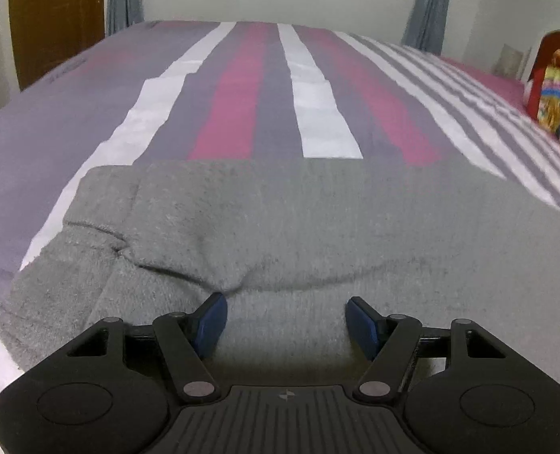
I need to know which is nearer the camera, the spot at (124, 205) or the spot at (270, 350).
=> spot at (270, 350)
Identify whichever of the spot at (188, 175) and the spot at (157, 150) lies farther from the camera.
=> spot at (157, 150)
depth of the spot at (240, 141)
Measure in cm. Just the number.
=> 25.1
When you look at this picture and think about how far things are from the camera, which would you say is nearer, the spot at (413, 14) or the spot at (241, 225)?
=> spot at (241, 225)
